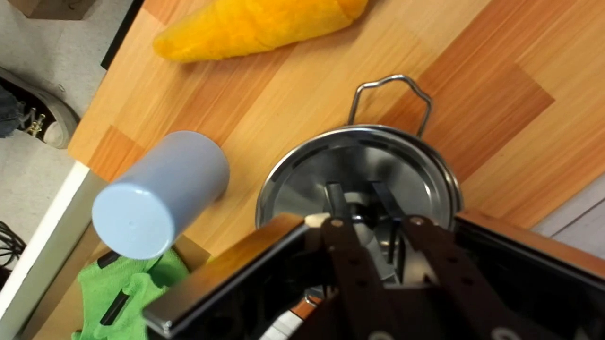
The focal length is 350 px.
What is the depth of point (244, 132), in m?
0.202
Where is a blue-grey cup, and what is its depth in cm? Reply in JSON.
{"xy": [148, 206], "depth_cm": 15.0}
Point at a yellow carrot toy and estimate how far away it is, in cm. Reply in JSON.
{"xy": [238, 27], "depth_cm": 15.3}
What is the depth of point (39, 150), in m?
0.874
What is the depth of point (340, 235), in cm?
11.5
